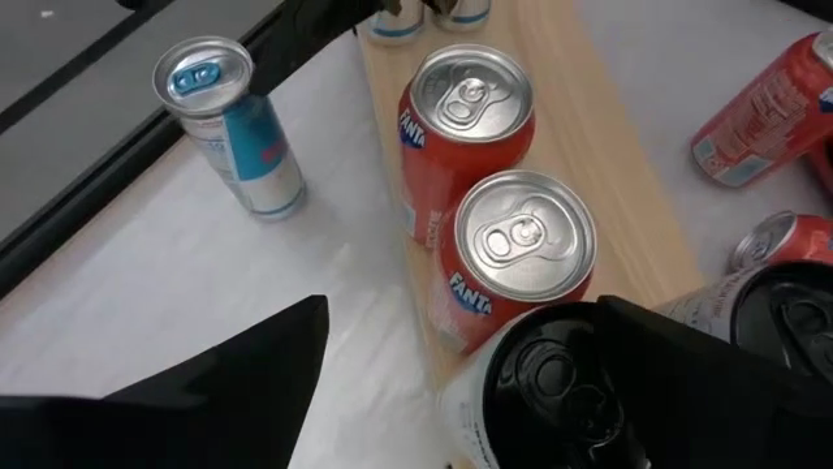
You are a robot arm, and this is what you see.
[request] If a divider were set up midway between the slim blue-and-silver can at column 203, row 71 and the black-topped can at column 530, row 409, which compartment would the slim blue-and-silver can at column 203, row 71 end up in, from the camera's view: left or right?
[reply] left
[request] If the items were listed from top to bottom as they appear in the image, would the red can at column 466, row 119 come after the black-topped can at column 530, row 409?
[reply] no
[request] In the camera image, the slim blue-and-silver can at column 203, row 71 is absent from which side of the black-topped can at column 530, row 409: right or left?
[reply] right
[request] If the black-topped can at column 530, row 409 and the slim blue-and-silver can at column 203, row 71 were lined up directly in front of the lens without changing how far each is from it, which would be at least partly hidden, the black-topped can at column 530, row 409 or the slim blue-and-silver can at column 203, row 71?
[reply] the slim blue-and-silver can
